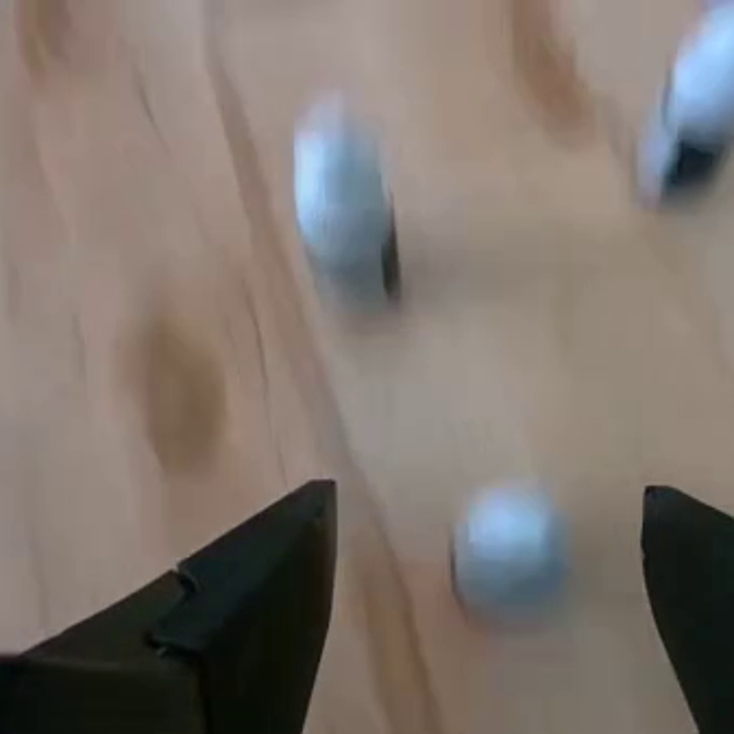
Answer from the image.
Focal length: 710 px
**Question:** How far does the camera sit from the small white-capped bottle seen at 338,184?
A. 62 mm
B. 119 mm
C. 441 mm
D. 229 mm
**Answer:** B.

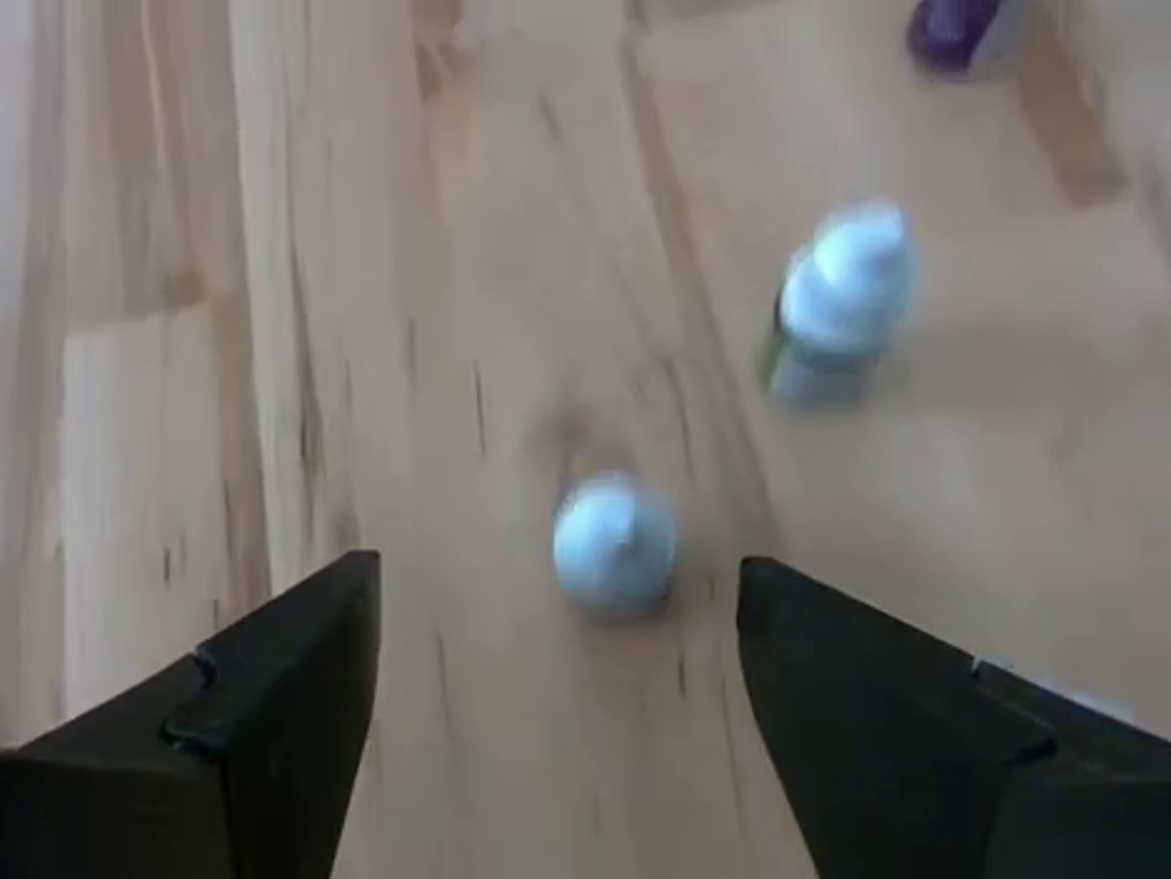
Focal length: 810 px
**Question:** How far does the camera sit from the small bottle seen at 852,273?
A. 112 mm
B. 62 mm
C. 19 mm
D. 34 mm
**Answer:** A.

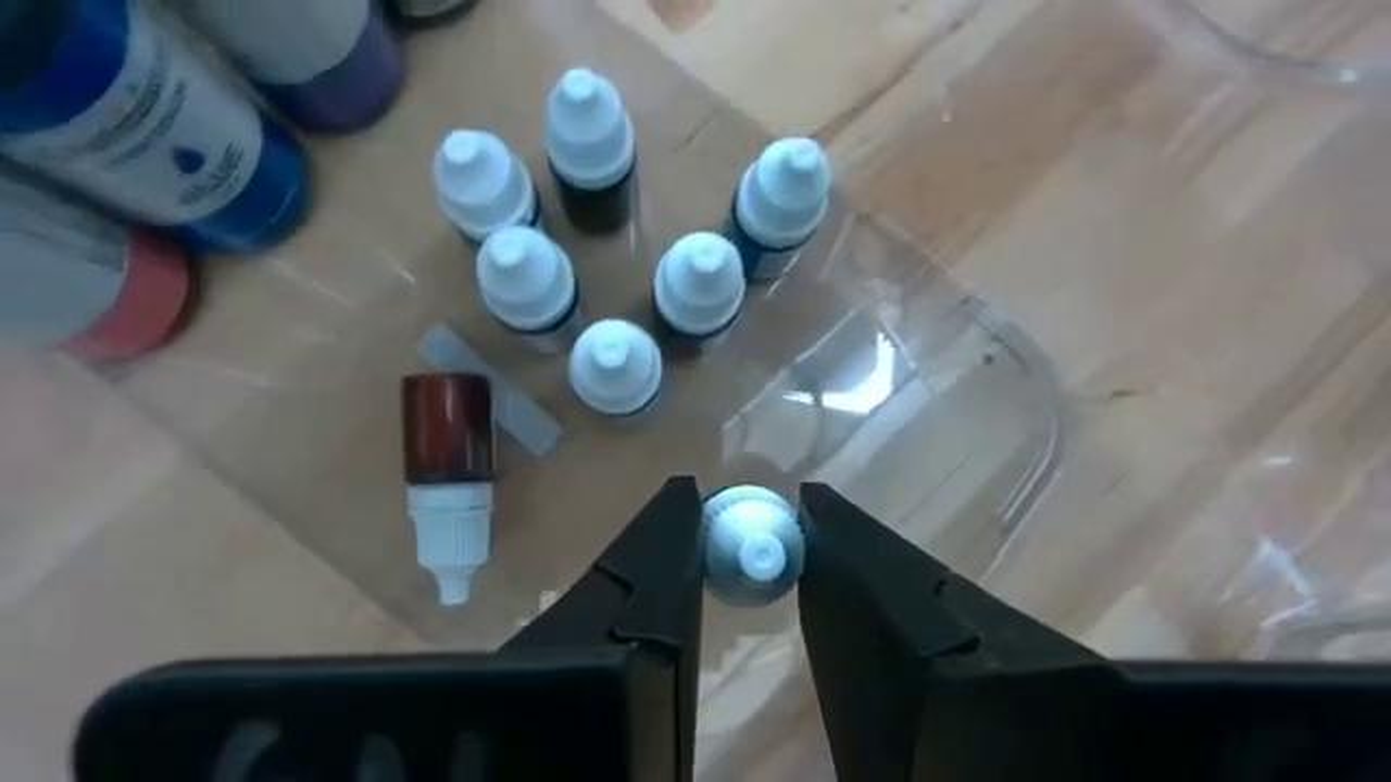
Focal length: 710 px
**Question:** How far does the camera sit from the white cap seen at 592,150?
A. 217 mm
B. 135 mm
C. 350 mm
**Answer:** B.

